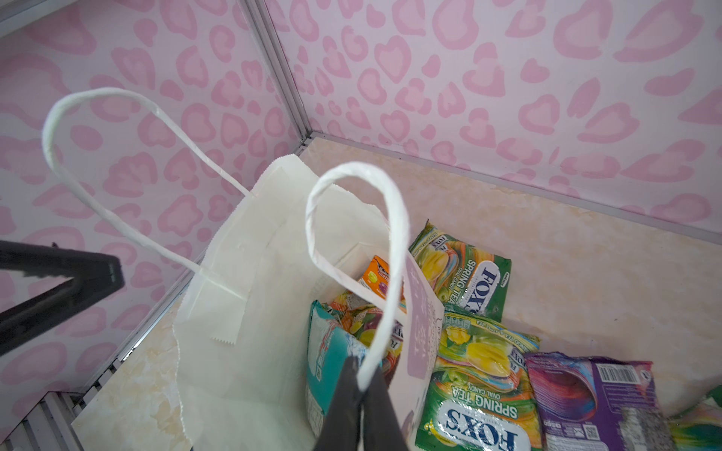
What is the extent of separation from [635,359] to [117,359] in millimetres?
843

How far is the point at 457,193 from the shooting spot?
19.92 inches

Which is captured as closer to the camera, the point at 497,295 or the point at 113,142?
the point at 497,295

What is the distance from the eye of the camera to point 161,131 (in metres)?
0.470

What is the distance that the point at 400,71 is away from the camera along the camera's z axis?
1.561 ft

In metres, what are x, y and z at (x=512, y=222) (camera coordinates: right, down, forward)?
(0.275, -0.008, 0.451)

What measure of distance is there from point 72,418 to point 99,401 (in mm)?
57

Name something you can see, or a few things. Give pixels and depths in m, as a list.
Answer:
- white flower-printed paper bag [234,281]: 0.229 m

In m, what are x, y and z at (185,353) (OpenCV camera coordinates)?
(-0.126, 0.086, 0.183)

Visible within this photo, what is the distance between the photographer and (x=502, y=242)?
435mm

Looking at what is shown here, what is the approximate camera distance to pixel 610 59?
0.320m

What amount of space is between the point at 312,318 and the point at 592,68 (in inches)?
18.75

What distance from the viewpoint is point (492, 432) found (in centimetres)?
29.2

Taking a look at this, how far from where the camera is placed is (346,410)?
0.067 m

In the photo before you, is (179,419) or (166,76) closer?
(179,419)

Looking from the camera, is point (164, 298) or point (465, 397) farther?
point (164, 298)

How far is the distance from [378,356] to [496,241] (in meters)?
0.422

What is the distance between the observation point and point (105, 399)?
0.422 meters
